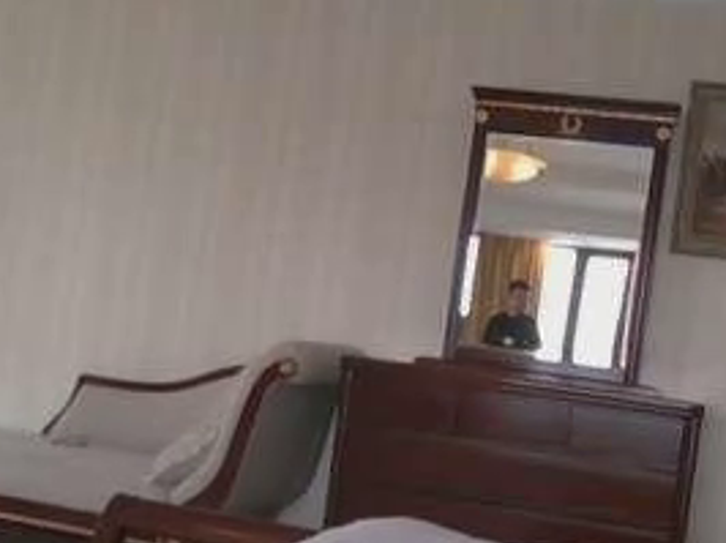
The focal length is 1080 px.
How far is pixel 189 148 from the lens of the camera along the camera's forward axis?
425.3 cm

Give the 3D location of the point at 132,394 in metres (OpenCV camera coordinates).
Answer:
(-0.845, 0.462, 4.098)

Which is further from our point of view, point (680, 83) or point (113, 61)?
point (113, 61)

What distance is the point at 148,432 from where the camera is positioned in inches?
158.91

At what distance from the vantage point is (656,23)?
3787 millimetres

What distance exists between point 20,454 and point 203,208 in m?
1.123

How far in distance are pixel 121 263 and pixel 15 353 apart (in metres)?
0.565

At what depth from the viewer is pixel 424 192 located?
3972 millimetres

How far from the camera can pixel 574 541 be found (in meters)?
3.224

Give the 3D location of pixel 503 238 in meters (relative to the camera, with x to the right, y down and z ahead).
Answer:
(0.507, -0.115, 3.839)

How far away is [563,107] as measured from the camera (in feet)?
12.310

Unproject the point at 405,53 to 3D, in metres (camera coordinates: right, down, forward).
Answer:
(0.166, -0.799, 4.045)

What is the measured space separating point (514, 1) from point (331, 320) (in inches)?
52.70

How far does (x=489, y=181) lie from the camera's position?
12.685 feet

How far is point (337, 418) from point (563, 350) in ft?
2.770

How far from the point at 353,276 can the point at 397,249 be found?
0.192 m

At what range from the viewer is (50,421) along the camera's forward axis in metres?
4.195

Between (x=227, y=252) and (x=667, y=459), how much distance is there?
1850mm

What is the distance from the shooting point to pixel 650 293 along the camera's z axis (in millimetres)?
3696

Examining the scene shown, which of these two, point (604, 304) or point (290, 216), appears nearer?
point (604, 304)
